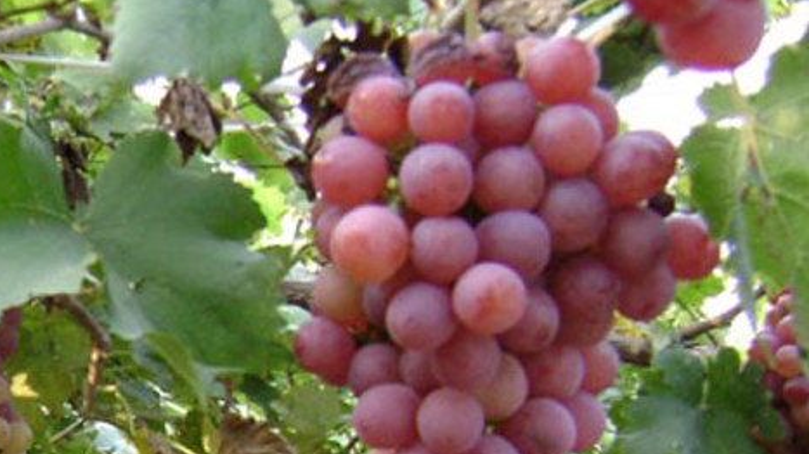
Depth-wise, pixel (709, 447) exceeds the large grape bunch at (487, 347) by 254 mm.
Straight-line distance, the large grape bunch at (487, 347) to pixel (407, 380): 32 mm.
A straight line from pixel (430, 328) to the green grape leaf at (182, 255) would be 161 mm long.
